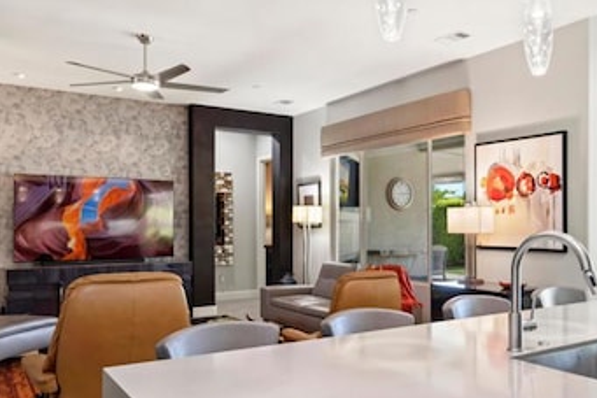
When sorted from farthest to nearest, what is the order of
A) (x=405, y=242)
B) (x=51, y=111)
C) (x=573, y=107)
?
(x=51, y=111), (x=405, y=242), (x=573, y=107)

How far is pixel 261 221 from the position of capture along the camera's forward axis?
10206 mm

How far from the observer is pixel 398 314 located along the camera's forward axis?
2.45m

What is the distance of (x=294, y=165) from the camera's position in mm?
9042

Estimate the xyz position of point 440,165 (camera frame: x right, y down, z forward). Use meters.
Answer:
(1.51, -0.35, 6.04)

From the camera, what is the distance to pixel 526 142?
4.85 meters

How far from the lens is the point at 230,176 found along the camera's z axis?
10.2 m

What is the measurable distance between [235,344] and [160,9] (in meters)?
3.30

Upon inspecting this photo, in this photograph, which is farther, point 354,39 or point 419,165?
point 419,165

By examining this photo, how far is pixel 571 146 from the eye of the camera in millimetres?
4438

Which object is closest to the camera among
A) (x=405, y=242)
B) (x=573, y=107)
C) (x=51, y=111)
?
(x=573, y=107)

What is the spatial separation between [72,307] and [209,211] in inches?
214

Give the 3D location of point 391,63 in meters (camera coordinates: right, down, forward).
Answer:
(0.97, -1.37, 5.95)

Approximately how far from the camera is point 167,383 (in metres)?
1.52

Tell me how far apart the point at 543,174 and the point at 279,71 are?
305cm

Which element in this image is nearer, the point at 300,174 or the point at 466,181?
the point at 466,181

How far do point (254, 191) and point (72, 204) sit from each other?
337 cm

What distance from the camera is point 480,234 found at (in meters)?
5.17

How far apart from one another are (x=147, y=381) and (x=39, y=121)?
6881mm

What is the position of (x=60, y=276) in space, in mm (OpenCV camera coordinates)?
(-2773, 929, 7321)

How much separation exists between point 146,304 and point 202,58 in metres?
3.53

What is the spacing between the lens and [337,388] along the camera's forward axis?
1.40 meters

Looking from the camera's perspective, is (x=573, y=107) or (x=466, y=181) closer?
(x=573, y=107)
